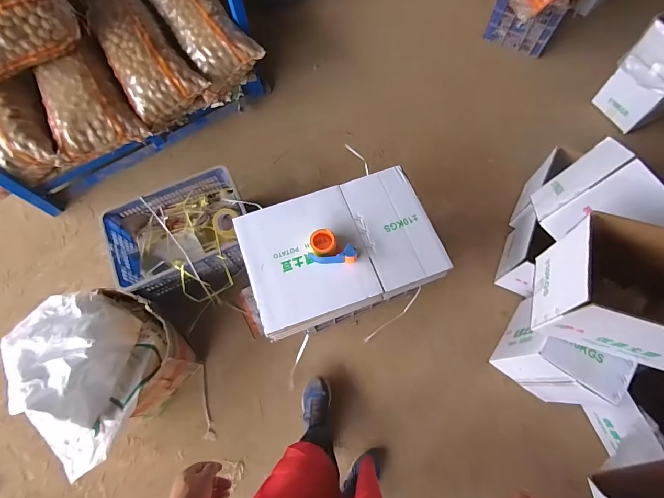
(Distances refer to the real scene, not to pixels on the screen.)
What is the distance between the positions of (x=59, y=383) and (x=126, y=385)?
202 millimetres

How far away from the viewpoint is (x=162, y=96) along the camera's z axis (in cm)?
155.6

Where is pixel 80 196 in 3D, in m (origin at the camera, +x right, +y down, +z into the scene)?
(-1.259, -0.260, 1.751)

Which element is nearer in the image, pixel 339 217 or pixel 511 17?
pixel 339 217

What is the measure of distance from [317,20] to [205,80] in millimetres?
953

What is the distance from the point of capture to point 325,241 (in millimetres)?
1130

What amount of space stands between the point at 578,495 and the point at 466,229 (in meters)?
1.015

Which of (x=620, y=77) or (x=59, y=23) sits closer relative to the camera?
(x=59, y=23)

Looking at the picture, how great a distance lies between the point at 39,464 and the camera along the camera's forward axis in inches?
53.25

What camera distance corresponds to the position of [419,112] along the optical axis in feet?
6.943

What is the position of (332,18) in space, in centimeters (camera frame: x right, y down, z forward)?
(0.1, -140.2, 212.8)

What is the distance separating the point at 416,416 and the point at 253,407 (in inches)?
25.96

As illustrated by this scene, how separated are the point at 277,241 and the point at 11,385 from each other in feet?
3.110

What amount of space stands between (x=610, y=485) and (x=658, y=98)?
164.8cm

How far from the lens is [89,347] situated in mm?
1174

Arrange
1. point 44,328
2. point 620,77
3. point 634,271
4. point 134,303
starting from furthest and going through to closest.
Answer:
1. point 620,77
2. point 134,303
3. point 44,328
4. point 634,271

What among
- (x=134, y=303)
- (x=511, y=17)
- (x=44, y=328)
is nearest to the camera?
(x=44, y=328)

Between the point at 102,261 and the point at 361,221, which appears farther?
the point at 102,261

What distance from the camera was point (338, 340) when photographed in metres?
1.447

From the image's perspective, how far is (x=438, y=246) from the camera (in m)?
1.143

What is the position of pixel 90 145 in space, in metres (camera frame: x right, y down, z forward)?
(-1.036, -0.443, 1.500)

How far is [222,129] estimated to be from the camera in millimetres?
1880

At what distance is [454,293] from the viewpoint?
1499 mm
